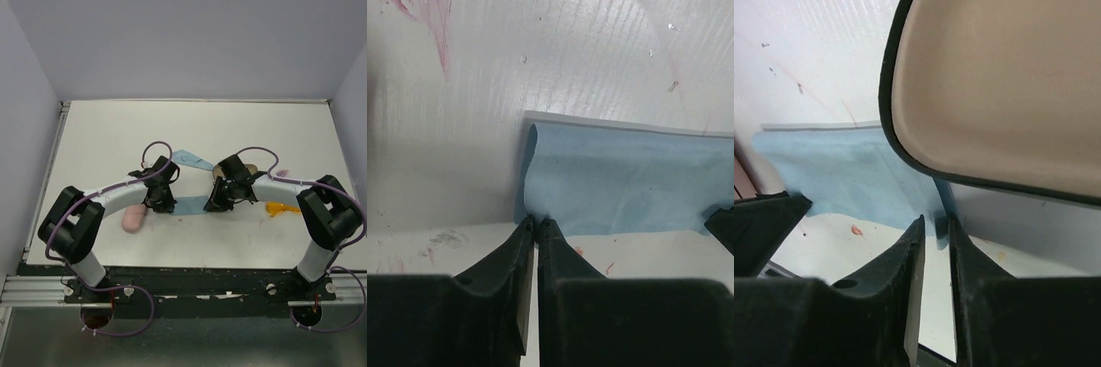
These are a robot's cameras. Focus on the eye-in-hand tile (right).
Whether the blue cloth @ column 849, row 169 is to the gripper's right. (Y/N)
N.
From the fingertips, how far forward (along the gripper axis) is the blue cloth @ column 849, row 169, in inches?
1.2 in.
